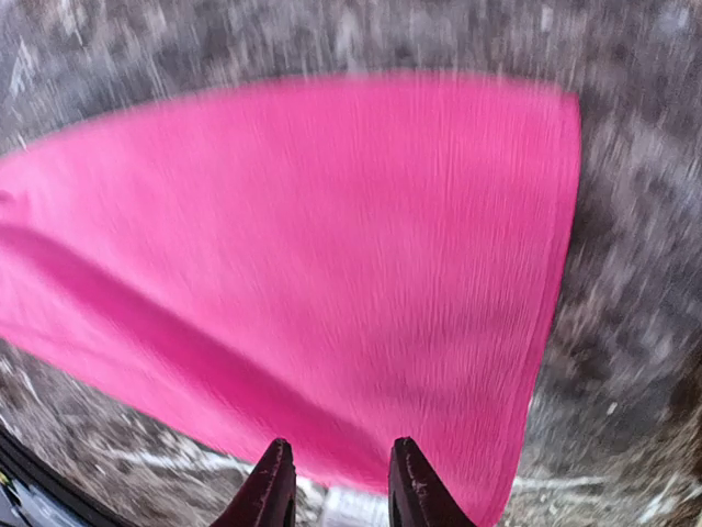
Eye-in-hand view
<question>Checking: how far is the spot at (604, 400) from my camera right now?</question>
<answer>The spot at (604, 400) has a depth from the camera of 4.1 inches.</answer>
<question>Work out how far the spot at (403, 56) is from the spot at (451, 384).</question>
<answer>The estimated distance from the spot at (451, 384) to the spot at (403, 56) is 4.4 inches.</answer>
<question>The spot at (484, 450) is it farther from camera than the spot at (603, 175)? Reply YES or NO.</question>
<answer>YES</answer>
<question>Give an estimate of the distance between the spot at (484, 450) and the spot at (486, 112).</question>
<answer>The distance from the spot at (484, 450) to the spot at (486, 112) is 4.6 inches.</answer>
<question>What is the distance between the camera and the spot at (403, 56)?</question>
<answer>The camera depth at the spot at (403, 56) is 4.4 inches.</answer>
